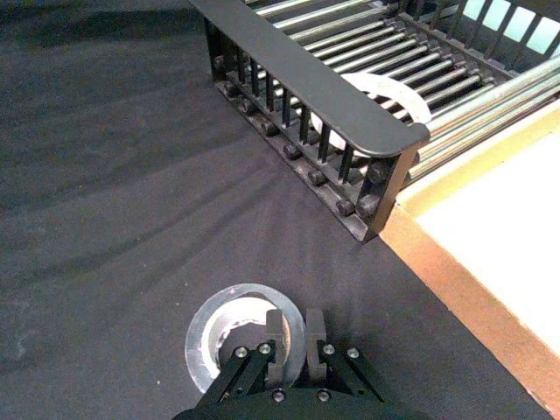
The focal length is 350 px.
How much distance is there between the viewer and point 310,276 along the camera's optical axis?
8.30 inches

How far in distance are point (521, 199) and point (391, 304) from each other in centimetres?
13.2

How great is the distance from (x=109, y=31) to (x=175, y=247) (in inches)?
12.40

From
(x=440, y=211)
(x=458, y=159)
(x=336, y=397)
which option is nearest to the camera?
(x=336, y=397)

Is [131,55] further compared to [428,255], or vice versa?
[131,55]

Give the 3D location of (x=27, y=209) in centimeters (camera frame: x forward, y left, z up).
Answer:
(24.1, 18.0, 0.4)

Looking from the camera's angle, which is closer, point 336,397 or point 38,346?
point 336,397

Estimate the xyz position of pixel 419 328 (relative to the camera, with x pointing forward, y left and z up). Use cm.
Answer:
(19.1, -7.7, -6.3)

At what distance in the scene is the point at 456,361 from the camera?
181mm

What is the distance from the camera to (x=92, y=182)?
0.841 feet

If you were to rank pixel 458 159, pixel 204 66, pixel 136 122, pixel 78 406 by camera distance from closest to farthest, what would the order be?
pixel 78 406, pixel 458 159, pixel 136 122, pixel 204 66

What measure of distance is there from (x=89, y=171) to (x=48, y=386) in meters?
0.152

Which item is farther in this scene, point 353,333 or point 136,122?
point 136,122

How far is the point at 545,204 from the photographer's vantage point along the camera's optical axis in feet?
0.793

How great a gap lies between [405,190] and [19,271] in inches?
9.48

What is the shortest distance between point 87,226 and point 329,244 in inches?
6.44

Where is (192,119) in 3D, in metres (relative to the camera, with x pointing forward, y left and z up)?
(0.299, 0.078, 0.083)

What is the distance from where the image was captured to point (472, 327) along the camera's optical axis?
18.7 centimetres

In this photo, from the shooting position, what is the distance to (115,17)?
415 mm

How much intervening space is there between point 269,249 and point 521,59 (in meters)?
0.286

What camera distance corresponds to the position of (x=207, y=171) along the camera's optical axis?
26.2 centimetres

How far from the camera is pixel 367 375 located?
140 millimetres

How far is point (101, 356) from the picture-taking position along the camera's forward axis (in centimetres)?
18.3
